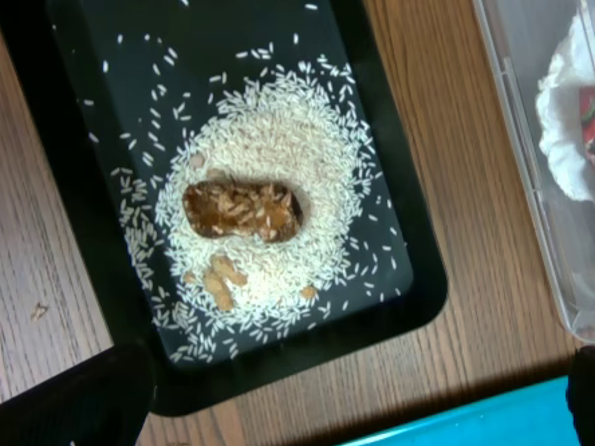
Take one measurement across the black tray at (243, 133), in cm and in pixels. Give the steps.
Real size ≈ 19.0 cm
Opposite edges: (63, 198), (386, 83)
Size in pixels = √((386 - 63)² + (198 - 83)²) = 343 px
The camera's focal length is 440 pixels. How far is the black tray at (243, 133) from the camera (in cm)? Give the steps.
Distance = focal length · real size / size in pixels = 440 · 19.0 / 343 = 24.4 cm
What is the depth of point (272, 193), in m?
0.265
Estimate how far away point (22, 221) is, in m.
0.255
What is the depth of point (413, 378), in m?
0.300
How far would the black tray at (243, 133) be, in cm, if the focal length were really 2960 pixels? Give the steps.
Distance = focal length · real size / size in pixels = 2960 · 19.0 / 343 = 164.0 cm
